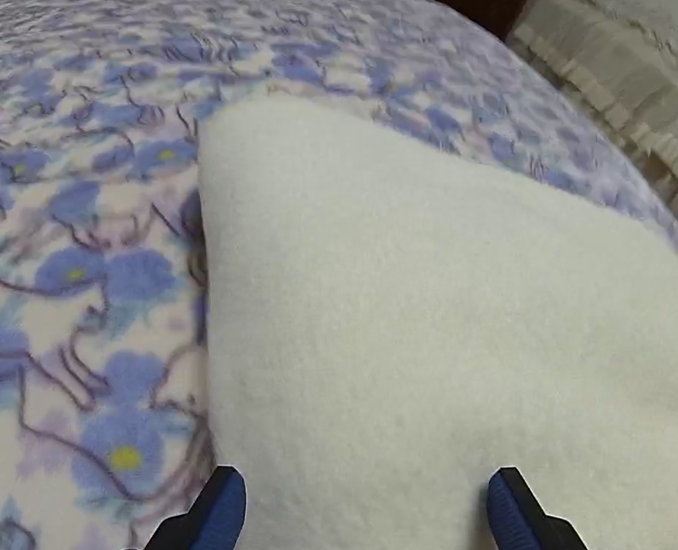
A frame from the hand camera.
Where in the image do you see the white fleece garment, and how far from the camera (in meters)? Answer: (436,333), 0.154 meters
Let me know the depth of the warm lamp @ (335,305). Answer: I don't see any warm lamp in this image.
